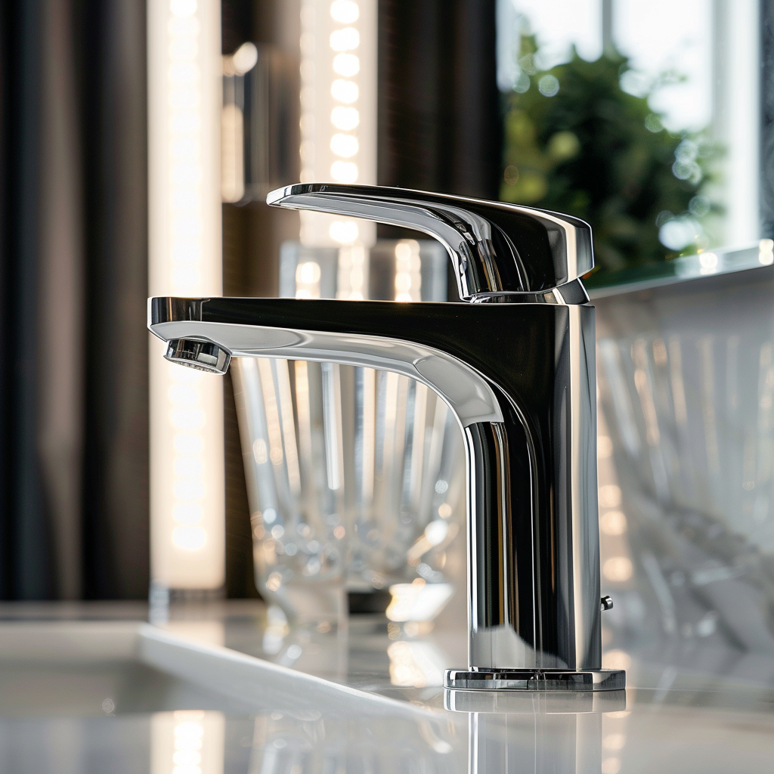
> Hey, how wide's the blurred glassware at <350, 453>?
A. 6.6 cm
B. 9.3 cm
B.
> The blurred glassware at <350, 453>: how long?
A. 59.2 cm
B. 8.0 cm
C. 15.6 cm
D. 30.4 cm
C.
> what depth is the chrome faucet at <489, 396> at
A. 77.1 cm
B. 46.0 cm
B.
